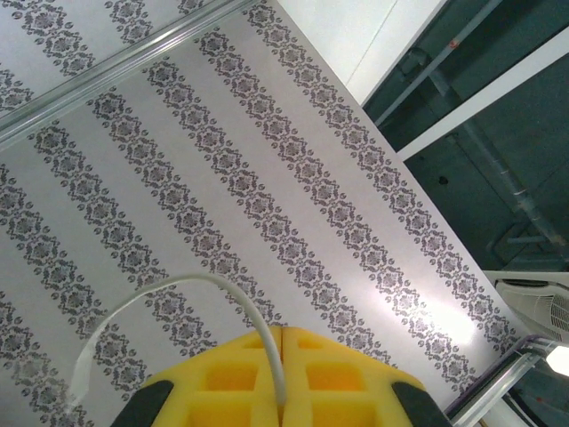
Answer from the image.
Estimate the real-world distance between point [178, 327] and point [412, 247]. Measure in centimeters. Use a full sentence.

Going straight from point [178, 327] to point [412, 247] covers 52.7 centimeters.

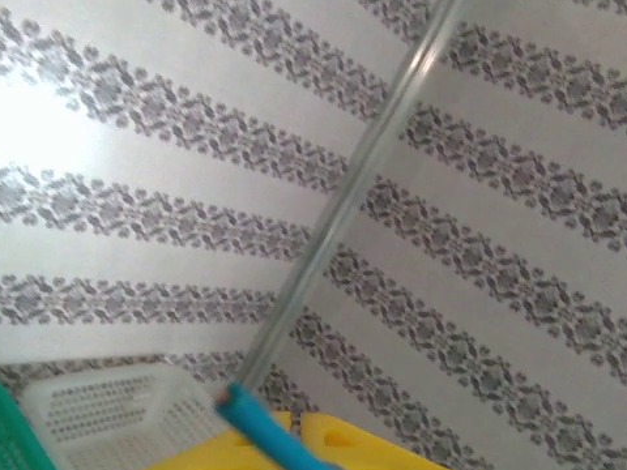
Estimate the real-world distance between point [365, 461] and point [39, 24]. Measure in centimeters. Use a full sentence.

Going straight from point [365, 461] to point [39, 24] covers 52.1 centimeters.

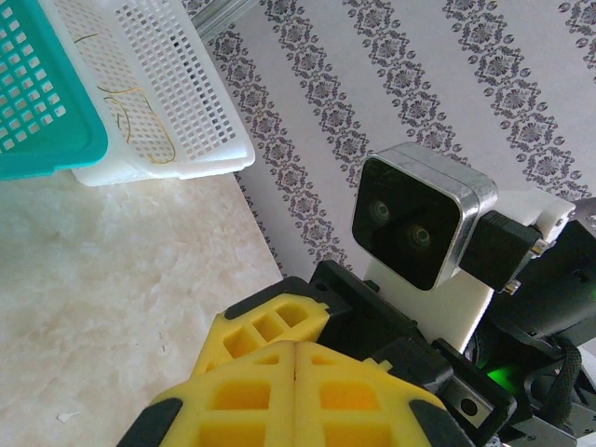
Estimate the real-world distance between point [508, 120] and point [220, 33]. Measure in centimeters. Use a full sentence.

Going straight from point [508, 120] to point [220, 33] covers 56.6 centimeters.

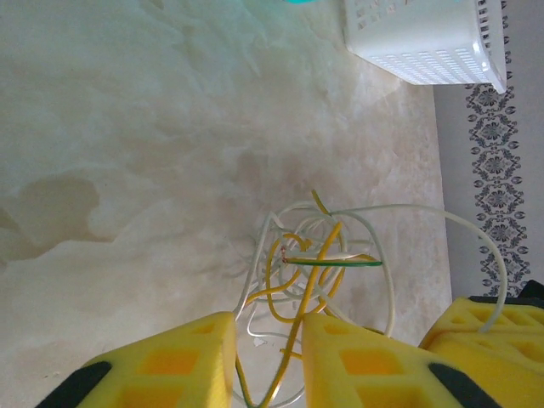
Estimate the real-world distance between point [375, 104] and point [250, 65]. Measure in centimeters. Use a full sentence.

Going straight from point [375, 104] to point [250, 65] covers 19.9 centimeters.

